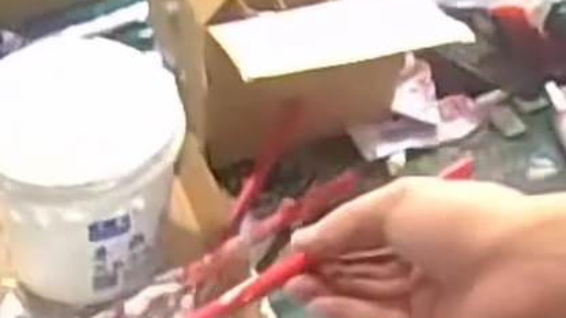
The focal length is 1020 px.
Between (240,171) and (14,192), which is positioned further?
(240,171)

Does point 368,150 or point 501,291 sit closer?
point 501,291

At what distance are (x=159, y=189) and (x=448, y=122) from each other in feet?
0.812

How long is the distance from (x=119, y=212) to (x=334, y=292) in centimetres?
14.8

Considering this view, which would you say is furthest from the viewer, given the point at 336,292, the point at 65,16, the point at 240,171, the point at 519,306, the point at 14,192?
the point at 65,16

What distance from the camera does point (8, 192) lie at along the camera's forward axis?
0.553 m

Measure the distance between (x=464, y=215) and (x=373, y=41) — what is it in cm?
16.5

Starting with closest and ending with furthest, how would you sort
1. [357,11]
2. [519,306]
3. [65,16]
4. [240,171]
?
[519,306]
[357,11]
[240,171]
[65,16]

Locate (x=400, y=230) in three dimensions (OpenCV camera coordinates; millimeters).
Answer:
(53, 32, 463)

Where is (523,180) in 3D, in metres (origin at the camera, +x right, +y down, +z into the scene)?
(0.174, 0.015, 0.745)

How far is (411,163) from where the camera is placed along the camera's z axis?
0.732 m

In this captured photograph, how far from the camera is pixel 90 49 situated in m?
0.624

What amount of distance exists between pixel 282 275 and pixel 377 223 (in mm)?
64

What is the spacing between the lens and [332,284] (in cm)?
50.8

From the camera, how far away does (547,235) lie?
433 mm

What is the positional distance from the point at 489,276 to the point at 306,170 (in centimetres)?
28.8

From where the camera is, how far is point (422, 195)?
464 mm

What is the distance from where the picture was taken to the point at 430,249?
456 millimetres

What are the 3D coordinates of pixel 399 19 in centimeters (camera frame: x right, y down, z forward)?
(6.8, -8.1, 60.2)

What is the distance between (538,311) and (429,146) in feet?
1.031

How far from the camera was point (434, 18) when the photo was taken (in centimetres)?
60.2

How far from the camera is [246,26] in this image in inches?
23.86
